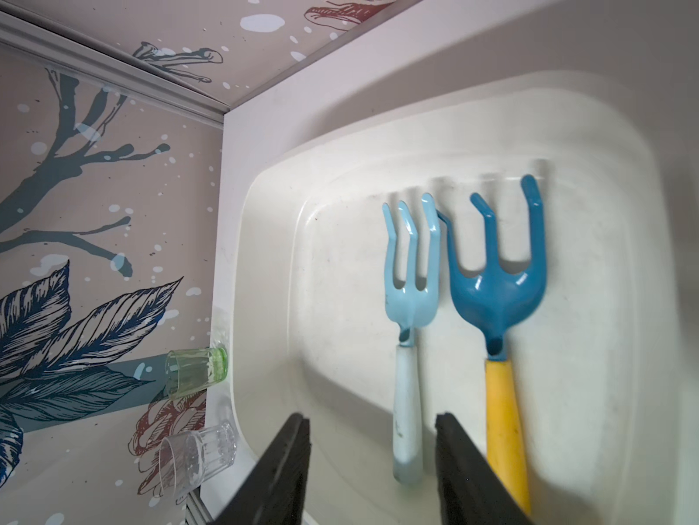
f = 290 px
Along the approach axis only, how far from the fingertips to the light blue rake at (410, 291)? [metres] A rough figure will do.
0.16
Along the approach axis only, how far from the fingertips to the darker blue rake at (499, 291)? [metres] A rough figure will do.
0.11
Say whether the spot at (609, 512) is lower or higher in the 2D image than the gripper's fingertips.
lower
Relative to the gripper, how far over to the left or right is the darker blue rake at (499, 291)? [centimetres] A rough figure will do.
9 right
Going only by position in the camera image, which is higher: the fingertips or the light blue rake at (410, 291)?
the light blue rake at (410, 291)
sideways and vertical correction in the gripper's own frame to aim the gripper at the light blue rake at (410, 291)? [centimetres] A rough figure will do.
4 right and 5 down
